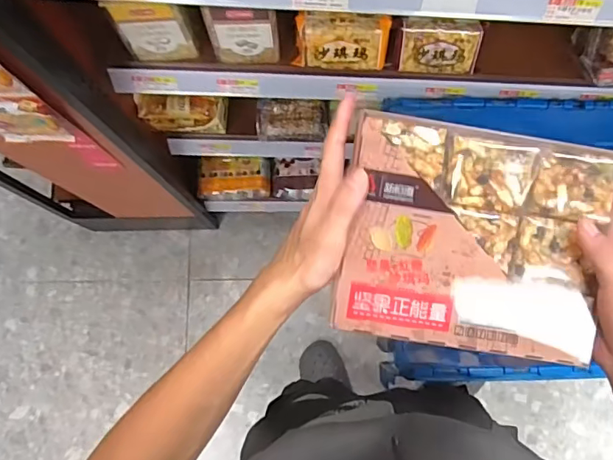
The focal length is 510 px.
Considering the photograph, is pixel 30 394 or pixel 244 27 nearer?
pixel 244 27

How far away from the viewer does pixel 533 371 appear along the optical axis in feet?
2.194

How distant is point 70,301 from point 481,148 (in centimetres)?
144.2

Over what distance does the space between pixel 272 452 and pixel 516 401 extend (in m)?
1.222

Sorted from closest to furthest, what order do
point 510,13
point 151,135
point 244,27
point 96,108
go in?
point 510,13
point 244,27
point 96,108
point 151,135

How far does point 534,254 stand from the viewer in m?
0.382

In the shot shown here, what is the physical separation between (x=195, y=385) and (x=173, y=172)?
34.70 inches

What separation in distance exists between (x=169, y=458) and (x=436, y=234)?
0.263 meters

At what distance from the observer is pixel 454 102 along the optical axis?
747 mm

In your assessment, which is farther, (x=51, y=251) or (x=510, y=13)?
(x=51, y=251)

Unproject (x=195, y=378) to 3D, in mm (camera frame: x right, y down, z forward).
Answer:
(-81, 113, 394)

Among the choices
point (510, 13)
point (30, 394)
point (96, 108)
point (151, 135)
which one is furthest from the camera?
point (30, 394)

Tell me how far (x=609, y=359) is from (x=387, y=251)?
199mm

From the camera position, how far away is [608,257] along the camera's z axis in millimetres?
351

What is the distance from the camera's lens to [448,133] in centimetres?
39.1

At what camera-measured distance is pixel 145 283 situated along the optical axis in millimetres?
1509

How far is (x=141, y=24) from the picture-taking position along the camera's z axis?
0.703 metres

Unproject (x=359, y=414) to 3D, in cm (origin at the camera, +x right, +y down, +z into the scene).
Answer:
(5.4, 18.2, 49.1)

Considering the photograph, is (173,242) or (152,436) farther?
(173,242)

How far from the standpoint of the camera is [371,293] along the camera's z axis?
390 mm

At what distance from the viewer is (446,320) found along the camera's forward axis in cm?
38.7

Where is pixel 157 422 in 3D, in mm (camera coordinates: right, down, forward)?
(-107, 142, 388)

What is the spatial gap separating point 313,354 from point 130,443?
105.8 centimetres
